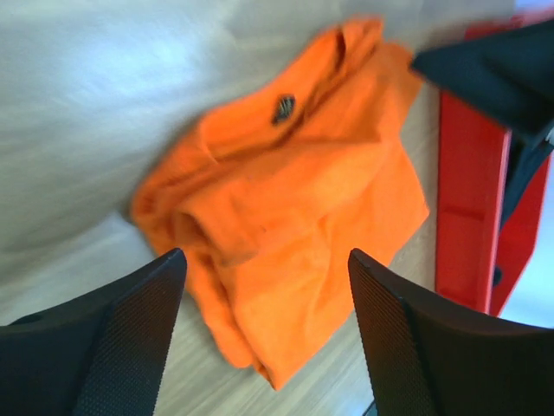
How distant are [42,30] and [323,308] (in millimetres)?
231

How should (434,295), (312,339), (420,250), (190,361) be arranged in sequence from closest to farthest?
(434,295)
(190,361)
(312,339)
(420,250)

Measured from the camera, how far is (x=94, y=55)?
5.90 inches

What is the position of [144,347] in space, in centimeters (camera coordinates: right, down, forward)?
(-4.2, 4.2, 10.4)

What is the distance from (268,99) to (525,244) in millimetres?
652

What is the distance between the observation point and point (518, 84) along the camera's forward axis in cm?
17.7

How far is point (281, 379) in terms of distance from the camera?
0.249 m

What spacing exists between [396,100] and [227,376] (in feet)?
0.771

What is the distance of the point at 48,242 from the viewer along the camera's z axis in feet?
0.504

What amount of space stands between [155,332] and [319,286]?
0.508ft

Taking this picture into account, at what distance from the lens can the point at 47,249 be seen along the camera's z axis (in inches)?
6.06

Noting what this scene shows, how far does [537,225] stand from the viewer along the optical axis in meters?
0.618

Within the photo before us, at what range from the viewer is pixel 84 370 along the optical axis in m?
0.073

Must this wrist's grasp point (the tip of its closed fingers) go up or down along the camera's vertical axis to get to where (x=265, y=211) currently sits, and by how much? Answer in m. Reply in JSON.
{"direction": "up", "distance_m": 0.019}

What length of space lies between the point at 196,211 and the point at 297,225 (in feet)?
0.184

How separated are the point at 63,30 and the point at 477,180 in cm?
41.9

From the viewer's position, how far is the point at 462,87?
0.616ft

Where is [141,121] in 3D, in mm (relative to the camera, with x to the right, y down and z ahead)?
(-70, -46, 170)

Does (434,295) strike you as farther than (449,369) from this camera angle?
Yes

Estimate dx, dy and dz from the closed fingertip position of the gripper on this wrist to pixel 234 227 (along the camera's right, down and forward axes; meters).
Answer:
(-0.016, -0.011, 0.018)

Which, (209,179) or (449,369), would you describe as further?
(209,179)

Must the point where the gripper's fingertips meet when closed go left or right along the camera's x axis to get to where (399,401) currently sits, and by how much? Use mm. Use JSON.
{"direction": "right", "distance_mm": 37}

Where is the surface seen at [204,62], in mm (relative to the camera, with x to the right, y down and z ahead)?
(-41, -83, 187)

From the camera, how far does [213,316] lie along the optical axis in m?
0.205

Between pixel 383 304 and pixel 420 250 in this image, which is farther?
pixel 420 250

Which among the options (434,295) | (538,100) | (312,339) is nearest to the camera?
(434,295)

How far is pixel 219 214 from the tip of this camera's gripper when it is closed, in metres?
0.032
